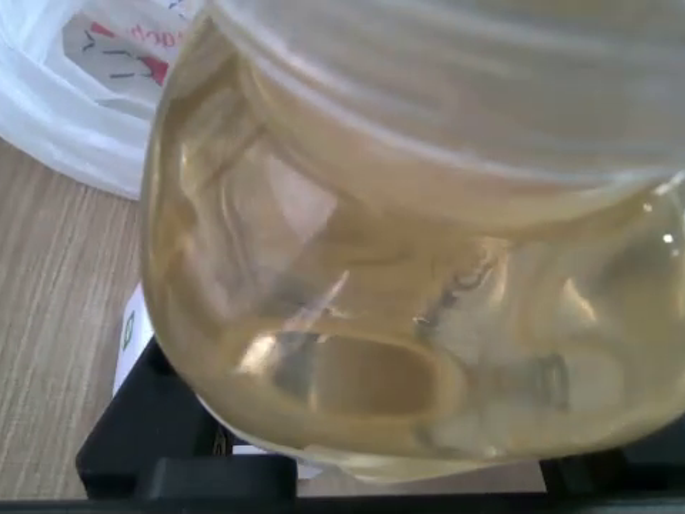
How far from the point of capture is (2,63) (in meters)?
0.248

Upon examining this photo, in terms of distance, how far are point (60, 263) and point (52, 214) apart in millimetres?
35

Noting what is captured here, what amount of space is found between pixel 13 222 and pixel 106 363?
0.101 metres

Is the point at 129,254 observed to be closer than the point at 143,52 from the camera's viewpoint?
Yes

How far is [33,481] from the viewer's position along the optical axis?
204 mm

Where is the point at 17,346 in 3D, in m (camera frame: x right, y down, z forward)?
(-0.164, 0.045, 0.228)

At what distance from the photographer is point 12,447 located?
0.206 m

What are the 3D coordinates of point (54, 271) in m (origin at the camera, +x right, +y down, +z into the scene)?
(-0.164, 0.008, 0.258)

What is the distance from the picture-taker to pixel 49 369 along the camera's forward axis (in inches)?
9.07

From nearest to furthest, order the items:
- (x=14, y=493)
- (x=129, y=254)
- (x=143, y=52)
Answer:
(x=14, y=493) → (x=129, y=254) → (x=143, y=52)

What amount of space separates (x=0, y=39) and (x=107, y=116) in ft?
0.213

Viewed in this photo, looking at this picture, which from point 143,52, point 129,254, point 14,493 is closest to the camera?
point 14,493

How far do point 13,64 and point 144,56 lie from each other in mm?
152

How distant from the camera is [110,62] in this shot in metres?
0.364

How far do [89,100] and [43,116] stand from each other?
3.8cm

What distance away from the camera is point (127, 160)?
0.269 m

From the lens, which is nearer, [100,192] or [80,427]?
[80,427]

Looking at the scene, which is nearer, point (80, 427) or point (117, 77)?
point (80, 427)

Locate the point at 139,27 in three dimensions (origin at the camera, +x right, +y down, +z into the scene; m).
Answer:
(-0.163, -0.184, 0.365)

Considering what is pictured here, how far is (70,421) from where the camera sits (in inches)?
8.78

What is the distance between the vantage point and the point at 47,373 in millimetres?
229

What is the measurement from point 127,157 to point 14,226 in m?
0.075

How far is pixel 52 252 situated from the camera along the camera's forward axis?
0.864 ft
